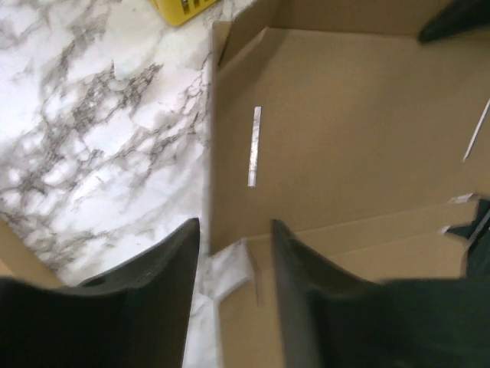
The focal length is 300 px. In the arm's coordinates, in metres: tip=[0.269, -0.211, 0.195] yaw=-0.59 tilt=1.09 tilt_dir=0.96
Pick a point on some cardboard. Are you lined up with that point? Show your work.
Cardboard: pixel (19, 262)
Spot straight below the gripper: (233, 230)
Gap right in the picture ≈ -0.198 m
Gap up in the picture ≈ -0.023 m
Picture right, in the arm's axes = (cos(yaw), sin(yaw)) = (cos(-0.59), sin(-0.59)) = (0.831, -0.556)
Picture up, in the arm's axes = (-sin(yaw), cos(yaw)) = (0.556, 0.831)
Move = gap right * picture right + gap up * picture up = -0.198 * (0.831, -0.556) + (-0.023) * (0.556, 0.831) = (-0.177, 0.091) m
Goal = tip + move = (0.269, -0.211) + (-0.177, 0.091) = (0.092, -0.120) m
Length of the move = sqrt((-0.177)^2 + 0.091^2) = 0.199 m
Lined up (within 0.02 m)? 0.199 >= 0.02, so no
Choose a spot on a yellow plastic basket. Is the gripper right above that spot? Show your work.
Yellow plastic basket: pixel (176, 11)
Spot straight below the gripper: (233, 230)
Gap right in the picture ≈ -0.065 m
Gap up in the picture ≈ 0.245 m
Picture right, in the arm's axes = (cos(yaw), sin(yaw)) = (cos(-0.59), sin(-0.59)) = (0.831, -0.556)
Picture up, in the arm's axes = (-sin(yaw), cos(yaw)) = (0.556, 0.831)
Move = gap right * picture right + gap up * picture up = -0.065 * (0.831, -0.556) + 0.245 * (0.556, 0.831) = (0.082, 0.240) m
Goal = tip + move = (0.269, -0.211) + (0.082, 0.240) = (0.351, 0.029) m
Length of the move = sqrt(0.082^2 + 0.240^2) = 0.254 m
Lined up (within 0.02 m)? 0.254 >= 0.02, so no
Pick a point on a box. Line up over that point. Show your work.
Box: pixel (360, 115)
Spot straight below the gripper: (233, 230)
Gap right in the picture ≈ 0.080 m
Gap up in the picture ≈ 0.071 m
Picture right, in the arm's axes = (cos(yaw), sin(yaw)) = (cos(-0.59), sin(-0.59)) = (0.831, -0.556)
Picture up, in the arm's axes = (-sin(yaw), cos(yaw)) = (0.556, 0.831)
Move = gap right * picture right + gap up * picture up = 0.080 * (0.831, -0.556) + 0.071 * (0.556, 0.831) = (0.106, 0.015) m
Goal = tip + move = (0.269, -0.211) + (0.106, 0.015) = (0.375, -0.196) m
Length of the move = sqrt(0.106^2 + 0.015^2) = 0.107 m
Lined up before the move (within 0.02 m)? 0.107 >= 0.02, so no
